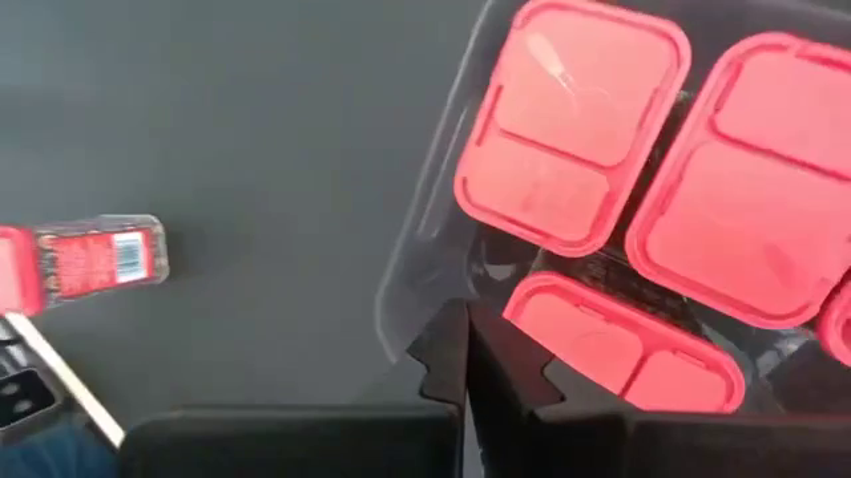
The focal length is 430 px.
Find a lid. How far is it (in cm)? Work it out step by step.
Position in the image: (577, 104)
Opposite edges: (488, 88), (648, 151)
Size in the image = √((648 - 488)² + (151 - 88)²) = 172 px
True size ≈ 4.7 cm
Depth = focal length · true size / size in the image = 430 · 4.7 / 172 = 11.8 cm
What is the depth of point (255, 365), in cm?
28.4
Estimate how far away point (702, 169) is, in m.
0.11
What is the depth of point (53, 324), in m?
0.36
